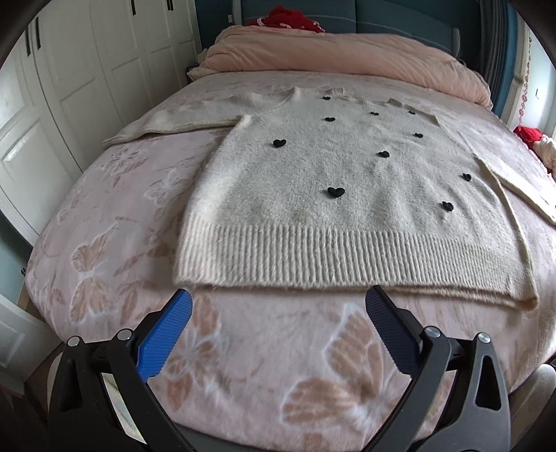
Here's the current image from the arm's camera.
[request] For this photo, is the point at (x=115, y=217) or the point at (x=374, y=98) closer to the camera?
[reply] The point at (x=115, y=217)
[request] For this photo, is the point at (x=204, y=187) or the point at (x=377, y=392) closer to the camera?
[reply] The point at (x=377, y=392)
[request] For this photo, is the point at (x=401, y=256) or the point at (x=137, y=155) closer to the camera?
[reply] The point at (x=401, y=256)
[request] How far back from the lens is the point at (x=344, y=153)?
[reply] 10.8 inches
